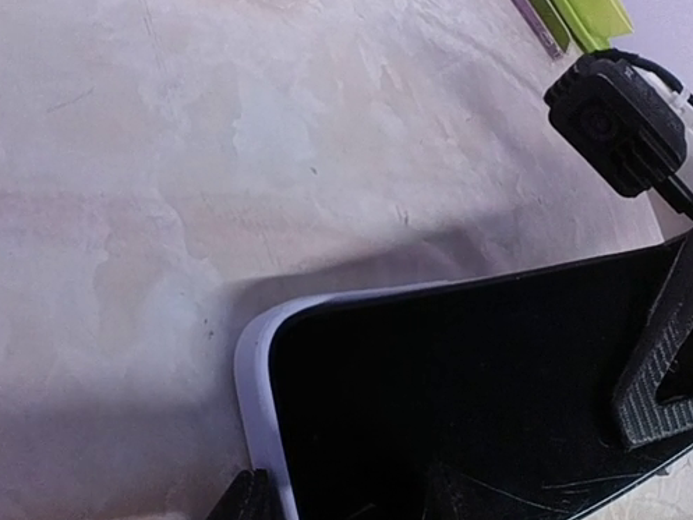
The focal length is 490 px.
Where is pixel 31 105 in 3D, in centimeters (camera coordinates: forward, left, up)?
(8.9, 6.9, 3.3)

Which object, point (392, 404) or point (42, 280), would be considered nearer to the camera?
point (42, 280)

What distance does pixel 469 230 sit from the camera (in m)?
0.182

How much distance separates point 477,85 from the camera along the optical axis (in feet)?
0.755

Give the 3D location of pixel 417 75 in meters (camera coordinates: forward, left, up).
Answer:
(0.194, -0.030, 0.076)

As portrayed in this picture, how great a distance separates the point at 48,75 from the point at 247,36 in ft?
0.209

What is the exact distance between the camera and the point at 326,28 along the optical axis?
163 millimetres

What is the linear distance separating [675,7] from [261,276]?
0.774 m

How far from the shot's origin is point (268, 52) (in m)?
0.141

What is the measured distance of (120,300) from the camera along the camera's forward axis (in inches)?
3.65

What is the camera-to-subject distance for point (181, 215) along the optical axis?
0.353 feet

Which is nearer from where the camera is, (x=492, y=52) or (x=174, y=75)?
(x=174, y=75)

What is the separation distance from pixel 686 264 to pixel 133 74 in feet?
0.559

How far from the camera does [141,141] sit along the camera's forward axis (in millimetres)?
105

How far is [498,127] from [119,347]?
20.2 cm

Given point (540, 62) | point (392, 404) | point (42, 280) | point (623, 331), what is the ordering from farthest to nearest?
1. point (540, 62)
2. point (623, 331)
3. point (392, 404)
4. point (42, 280)

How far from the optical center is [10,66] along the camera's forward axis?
0.284ft

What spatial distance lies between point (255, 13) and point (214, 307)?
0.316 feet

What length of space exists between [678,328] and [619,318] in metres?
0.019

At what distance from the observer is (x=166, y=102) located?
11.3 cm

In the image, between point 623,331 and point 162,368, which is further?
point 623,331

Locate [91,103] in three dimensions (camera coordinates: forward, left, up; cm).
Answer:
(9.9, 5.9, 3.6)

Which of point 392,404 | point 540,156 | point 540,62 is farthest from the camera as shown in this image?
point 540,62
